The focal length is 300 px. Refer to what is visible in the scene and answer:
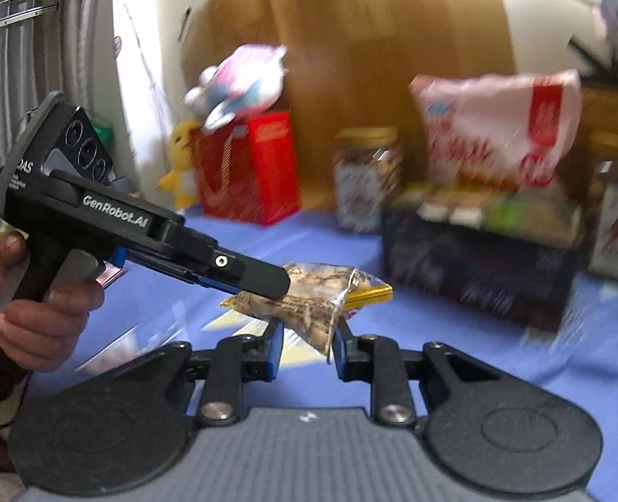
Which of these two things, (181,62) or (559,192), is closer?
(559,192)

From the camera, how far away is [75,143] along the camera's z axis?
0.137 m

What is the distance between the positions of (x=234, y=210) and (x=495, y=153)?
454 millimetres

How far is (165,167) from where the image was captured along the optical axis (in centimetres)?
84.1

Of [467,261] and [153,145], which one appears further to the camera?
[153,145]

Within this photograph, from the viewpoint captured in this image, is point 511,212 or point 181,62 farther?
point 181,62

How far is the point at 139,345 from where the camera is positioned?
26.3 cm

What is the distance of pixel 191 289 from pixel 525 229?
35.6 cm

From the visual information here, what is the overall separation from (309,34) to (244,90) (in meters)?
0.165

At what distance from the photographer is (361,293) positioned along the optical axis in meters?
0.142

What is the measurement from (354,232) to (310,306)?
33.1cm

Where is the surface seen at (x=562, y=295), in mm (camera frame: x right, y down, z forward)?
(199, 35, 174)

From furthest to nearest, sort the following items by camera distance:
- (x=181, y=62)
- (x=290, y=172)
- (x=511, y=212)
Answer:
(x=181, y=62) > (x=290, y=172) > (x=511, y=212)

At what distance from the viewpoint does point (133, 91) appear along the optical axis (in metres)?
0.697

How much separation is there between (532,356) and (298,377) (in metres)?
0.182

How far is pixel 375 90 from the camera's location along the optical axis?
42.9 centimetres

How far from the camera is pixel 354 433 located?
1.97 inches

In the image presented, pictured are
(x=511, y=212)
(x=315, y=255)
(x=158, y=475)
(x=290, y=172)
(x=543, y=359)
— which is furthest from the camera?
(x=290, y=172)

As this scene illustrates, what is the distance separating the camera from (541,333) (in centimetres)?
19.5

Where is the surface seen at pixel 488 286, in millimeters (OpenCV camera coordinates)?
(154, 31, 227)

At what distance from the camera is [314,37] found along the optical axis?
0.440m

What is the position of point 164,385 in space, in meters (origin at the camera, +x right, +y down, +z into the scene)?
(-0.035, 0.033, 0.062)

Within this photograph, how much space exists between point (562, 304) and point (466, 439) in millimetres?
218
